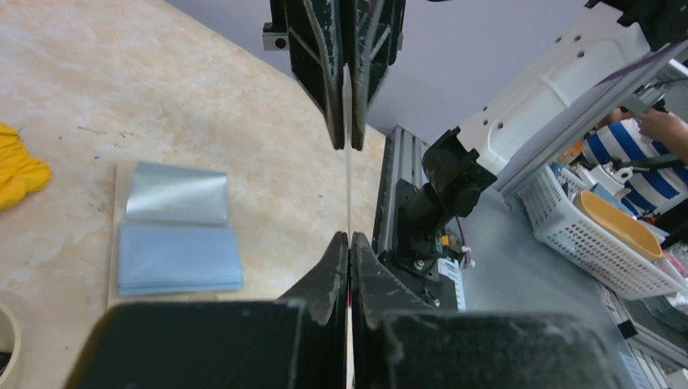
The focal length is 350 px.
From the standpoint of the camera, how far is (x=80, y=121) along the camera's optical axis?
35.2cm

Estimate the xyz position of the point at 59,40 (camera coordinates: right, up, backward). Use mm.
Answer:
(-349, 186, -417)

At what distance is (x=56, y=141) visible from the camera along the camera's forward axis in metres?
0.322

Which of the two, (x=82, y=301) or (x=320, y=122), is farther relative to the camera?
(x=320, y=122)

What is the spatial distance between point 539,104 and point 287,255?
32.2cm

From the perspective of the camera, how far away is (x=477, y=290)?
1.655 ft

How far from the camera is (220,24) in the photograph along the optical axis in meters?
0.679

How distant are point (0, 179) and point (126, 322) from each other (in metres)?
0.330

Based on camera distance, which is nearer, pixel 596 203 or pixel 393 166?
pixel 393 166

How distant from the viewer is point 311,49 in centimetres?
18.2

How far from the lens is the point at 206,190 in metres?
0.349

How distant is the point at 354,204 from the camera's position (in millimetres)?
502

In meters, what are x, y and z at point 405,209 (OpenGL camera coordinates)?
(0.082, -0.022, -0.518)

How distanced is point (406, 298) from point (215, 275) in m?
0.261

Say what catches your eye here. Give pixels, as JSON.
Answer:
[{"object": "card", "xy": [348, 178]}]

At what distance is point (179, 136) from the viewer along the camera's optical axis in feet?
1.350

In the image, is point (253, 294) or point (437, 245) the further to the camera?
point (437, 245)

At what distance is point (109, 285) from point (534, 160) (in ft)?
2.574
